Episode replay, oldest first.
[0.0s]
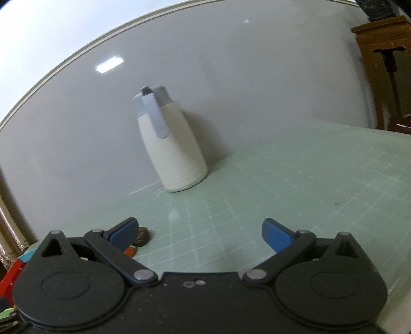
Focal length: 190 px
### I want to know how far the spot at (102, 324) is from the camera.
Around 32 mm.

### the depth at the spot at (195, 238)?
Around 271 mm.

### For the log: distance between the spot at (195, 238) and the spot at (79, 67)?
Around 624 mm.

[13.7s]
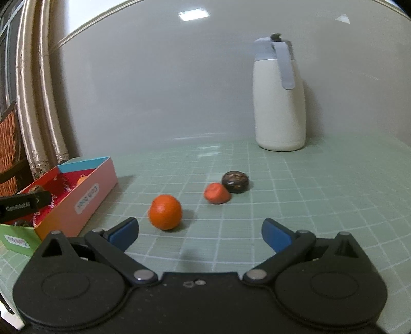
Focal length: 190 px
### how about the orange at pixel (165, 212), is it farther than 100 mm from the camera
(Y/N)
Y.

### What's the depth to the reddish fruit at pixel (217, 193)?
Around 250 mm.

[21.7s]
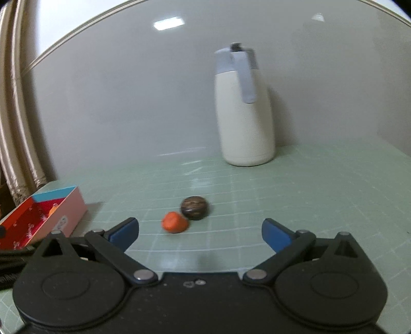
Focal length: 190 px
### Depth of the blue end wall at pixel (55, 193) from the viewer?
Around 329 mm.

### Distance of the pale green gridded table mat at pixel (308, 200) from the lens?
Around 253 mm.

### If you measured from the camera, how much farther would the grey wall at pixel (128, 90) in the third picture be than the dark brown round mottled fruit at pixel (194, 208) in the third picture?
Around 233 mm.

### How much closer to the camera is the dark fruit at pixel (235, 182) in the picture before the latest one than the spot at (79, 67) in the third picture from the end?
194 mm.

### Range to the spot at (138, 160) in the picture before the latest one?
Around 482 mm.

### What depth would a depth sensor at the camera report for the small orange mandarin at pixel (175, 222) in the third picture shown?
Around 243 mm.

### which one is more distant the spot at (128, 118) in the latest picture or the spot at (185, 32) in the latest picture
The spot at (128, 118) in the latest picture.

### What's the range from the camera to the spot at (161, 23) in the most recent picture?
Around 408 mm.

